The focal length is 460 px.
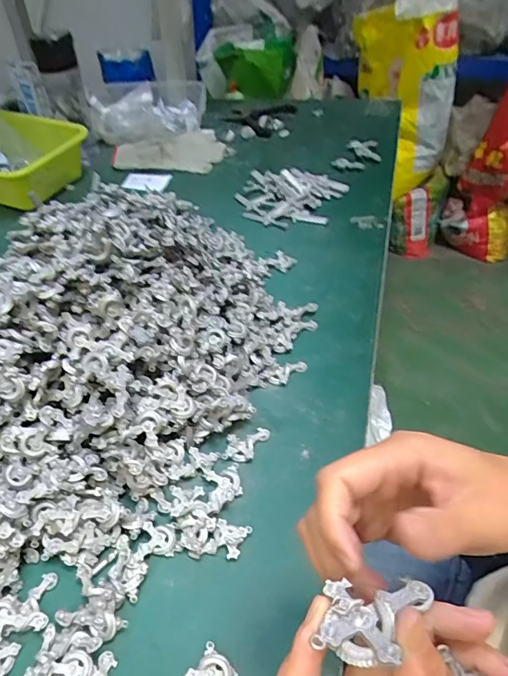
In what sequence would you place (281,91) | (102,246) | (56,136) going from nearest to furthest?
(102,246) < (56,136) < (281,91)

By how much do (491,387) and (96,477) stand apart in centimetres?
148.1

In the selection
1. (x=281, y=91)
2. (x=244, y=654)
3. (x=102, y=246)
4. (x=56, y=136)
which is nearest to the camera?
(x=244, y=654)

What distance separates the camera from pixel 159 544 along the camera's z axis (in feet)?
1.11

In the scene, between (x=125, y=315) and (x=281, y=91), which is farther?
(x=281, y=91)

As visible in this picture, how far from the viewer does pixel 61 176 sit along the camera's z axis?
0.84 metres

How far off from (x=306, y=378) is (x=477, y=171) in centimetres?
171.4

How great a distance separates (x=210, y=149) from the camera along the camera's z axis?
93.7 cm

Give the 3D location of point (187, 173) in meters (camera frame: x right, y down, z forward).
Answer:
(-0.125, -0.284, 0.882)

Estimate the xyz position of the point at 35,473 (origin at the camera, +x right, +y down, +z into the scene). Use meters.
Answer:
(-0.177, 0.110, 0.340)

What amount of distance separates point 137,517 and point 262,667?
15.0 cm

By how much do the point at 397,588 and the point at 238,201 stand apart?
693 mm

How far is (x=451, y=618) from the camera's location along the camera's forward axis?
0.16 m

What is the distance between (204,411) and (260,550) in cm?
13.1

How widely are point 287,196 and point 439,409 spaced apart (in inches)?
37.83

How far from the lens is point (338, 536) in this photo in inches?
6.80

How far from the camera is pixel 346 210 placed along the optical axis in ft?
2.41

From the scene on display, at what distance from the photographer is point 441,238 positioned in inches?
83.77

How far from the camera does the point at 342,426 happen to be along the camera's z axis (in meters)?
0.44

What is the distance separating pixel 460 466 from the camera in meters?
0.19

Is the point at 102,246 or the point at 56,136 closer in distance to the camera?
the point at 102,246

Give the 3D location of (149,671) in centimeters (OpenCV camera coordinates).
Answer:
(-7.2, 23.2, 27.5)
